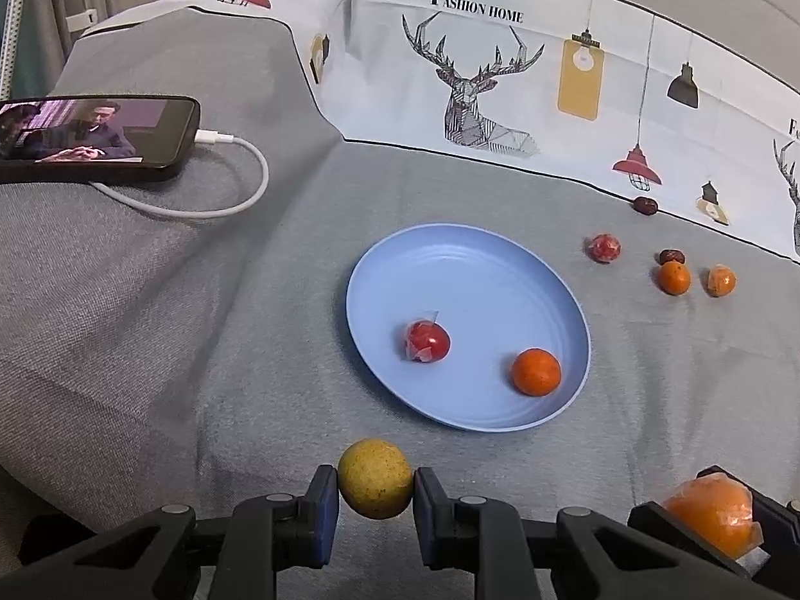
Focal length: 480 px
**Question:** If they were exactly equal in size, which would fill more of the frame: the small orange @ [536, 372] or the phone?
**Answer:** The phone

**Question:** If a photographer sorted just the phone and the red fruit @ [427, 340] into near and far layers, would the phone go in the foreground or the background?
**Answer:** The foreground

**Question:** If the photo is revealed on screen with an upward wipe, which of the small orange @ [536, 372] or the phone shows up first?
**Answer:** The small orange

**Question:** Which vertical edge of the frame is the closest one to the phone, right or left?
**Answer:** Left

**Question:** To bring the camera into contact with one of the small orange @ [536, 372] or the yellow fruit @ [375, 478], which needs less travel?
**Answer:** The yellow fruit

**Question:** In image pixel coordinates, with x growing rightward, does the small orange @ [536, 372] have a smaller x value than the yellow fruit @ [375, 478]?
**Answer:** No

